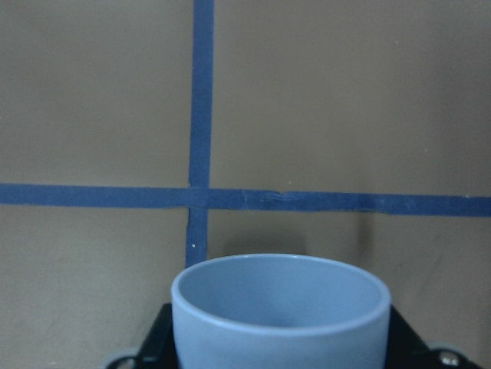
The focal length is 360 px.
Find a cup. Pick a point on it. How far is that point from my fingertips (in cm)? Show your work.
Where the fingertips would meet: pixel (273, 314), depth ≈ 16.0 cm
Cup: pixel (256, 310), depth ≈ 14.7 cm
Forward = object depth - fingertip depth = 14.7 - 16.0 = -1.3 cm
Right of the fingertips ≈ -0.8 cm
Down from the fingertips ≈ -0.6 cm
Straight-line distance = √(forward² + right² + down²) = √((-1.3)² + (-0.8)² + (-0.6)²) = 1.6 cm
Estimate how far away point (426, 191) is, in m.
0.174
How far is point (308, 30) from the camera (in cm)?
17.5
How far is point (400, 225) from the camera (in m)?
0.174
